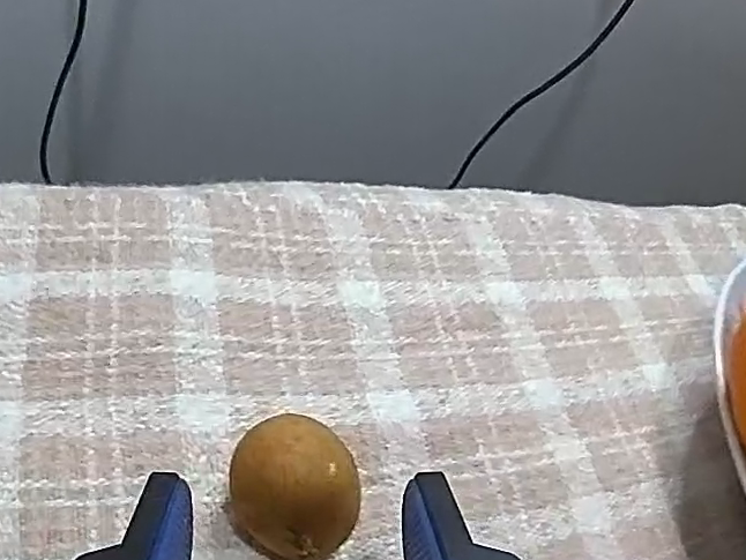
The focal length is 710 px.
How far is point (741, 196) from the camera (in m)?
0.537
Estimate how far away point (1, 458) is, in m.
0.144
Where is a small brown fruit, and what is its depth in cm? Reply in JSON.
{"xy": [296, 505], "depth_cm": 13.2}
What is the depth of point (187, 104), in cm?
37.5
